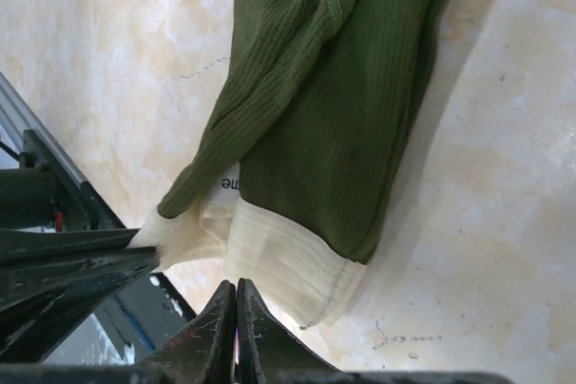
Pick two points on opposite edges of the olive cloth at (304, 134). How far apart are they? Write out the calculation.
Actual span ≈ 7.0 cm
Edges: (218, 99), (394, 172)
Span in pixels = √((394 - 218)² + (172 - 99)²) = 191 px
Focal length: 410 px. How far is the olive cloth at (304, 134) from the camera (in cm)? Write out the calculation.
Distance from the camera = focal length × actual span / span in pixels = 410 × 7.0 / 191 = 15.0 cm
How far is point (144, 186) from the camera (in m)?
0.306
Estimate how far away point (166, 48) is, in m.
0.254
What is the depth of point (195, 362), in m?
0.077
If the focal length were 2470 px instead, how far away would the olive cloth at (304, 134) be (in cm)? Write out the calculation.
Distance from the camera = focal length × actual span / span in pixels = 2470 × 7.0 / 191 = 90.5 cm
